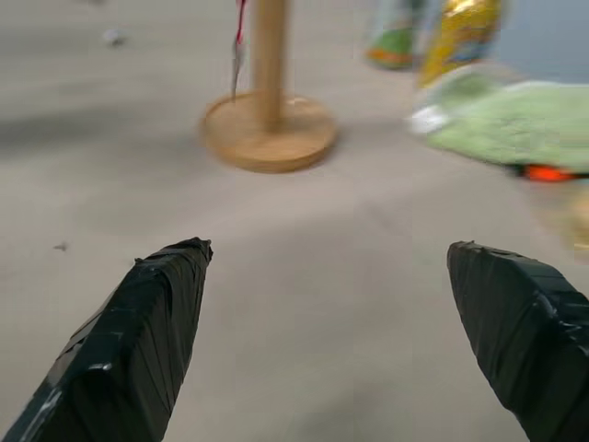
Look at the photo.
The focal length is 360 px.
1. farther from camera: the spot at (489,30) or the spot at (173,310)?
the spot at (489,30)
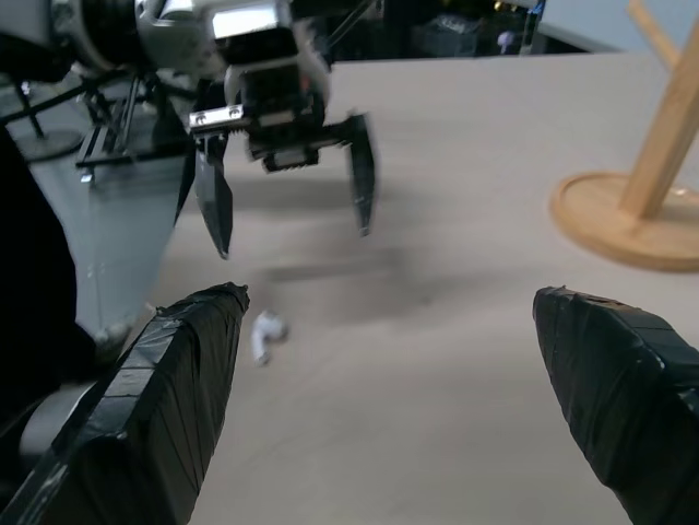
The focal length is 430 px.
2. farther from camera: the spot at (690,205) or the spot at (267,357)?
the spot at (690,205)
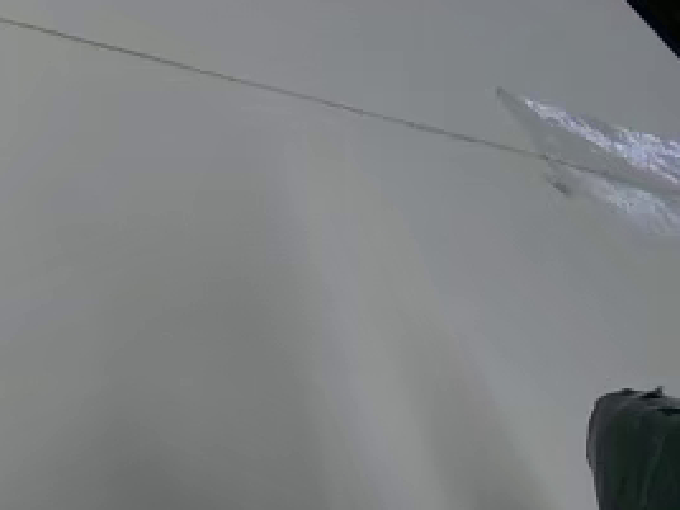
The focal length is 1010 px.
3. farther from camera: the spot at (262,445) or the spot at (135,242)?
the spot at (135,242)
